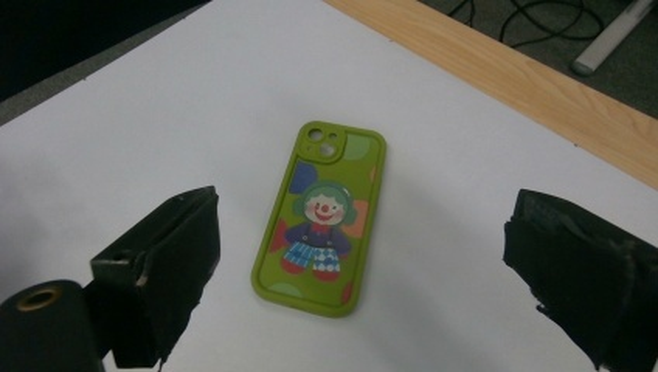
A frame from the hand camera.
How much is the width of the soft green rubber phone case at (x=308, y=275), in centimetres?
Looks like 7.3 centimetres.

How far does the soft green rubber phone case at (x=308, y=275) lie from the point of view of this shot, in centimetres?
Roughly 23.2 centimetres from the viewpoint.

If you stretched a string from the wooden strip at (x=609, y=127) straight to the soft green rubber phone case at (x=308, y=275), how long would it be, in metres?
It's about 0.316 metres.

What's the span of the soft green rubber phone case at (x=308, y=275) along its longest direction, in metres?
It's about 0.148 metres long.

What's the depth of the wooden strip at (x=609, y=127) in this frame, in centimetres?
Estimated at 31.8 centimetres.

